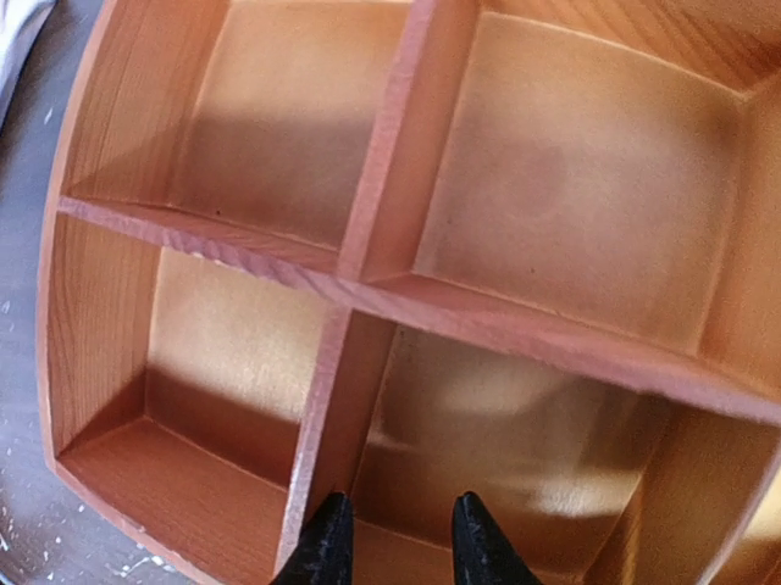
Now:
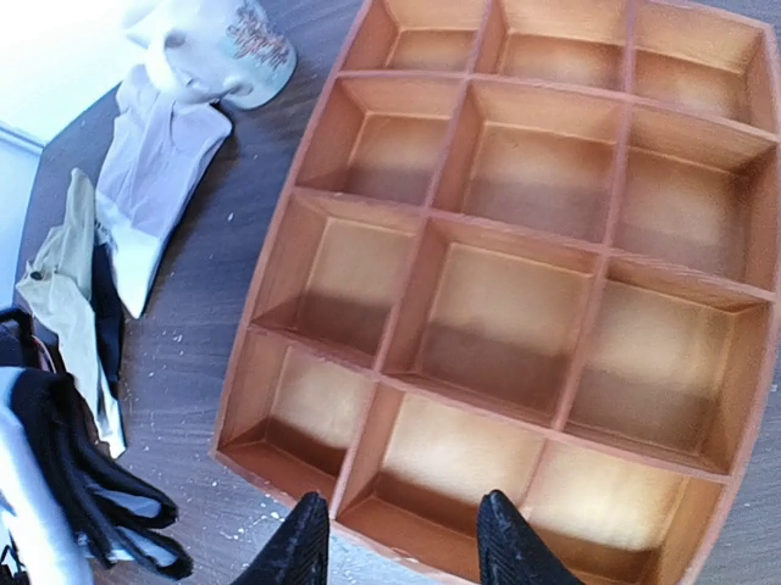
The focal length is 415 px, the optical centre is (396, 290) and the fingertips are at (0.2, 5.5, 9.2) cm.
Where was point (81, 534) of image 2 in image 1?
out of view
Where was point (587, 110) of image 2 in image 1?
out of view
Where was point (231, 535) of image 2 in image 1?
[117, 571]
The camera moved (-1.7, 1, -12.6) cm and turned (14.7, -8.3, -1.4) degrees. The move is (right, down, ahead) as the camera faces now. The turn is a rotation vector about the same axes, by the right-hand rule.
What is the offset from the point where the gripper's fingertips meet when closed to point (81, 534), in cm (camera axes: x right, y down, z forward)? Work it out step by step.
Same point in image 1: out of view, so can't triangulate
Depth by eye ≈ 13.6 cm
Right of the camera ≈ -15.3 cm
Down from the camera ≈ 11.9 cm
From the fingertips = (right, down, depth) − fingertips = (-15.3, 11.9, 13.6) − (0.2, 5.5, 9.2) = (-15.5, 6.4, 4.4) cm
Is that point where the fingertips would close? no
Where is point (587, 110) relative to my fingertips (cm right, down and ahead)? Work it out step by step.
Same point in image 1: out of view, so can't triangulate
Depth by eye ≈ 19.4 cm
Right of the camera ≈ 10.4 cm
Down from the camera ≈ -9.8 cm
From the fingertips = (right, down, depth) − fingertips = (10.4, -9.8, 19.4) − (0.2, 5.5, 9.2) = (10.2, -15.3, 10.2) cm
Is that point where the fingertips would close? no
